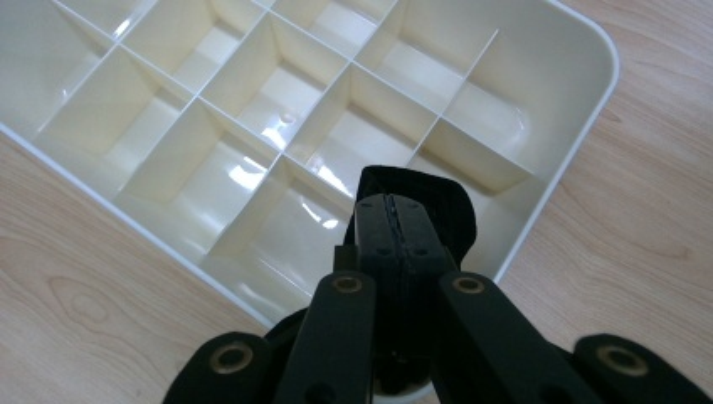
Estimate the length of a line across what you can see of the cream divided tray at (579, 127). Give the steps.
Real size ~ 22.7 cm
Edge pixels: (46, 163), (569, 163)
Size in pixels = 569 - 46 = 523 px
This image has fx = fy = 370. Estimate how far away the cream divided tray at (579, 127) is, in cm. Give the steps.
Distance = focal length * real size / size in pixels = 370 * 22.7 / 523 = 16.1 cm
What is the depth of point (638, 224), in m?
0.23
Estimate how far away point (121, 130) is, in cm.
23.7
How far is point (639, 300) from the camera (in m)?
0.22
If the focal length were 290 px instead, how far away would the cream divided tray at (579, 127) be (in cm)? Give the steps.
Distance = focal length * real size / size in pixels = 290 * 22.7 / 523 = 12.6 cm
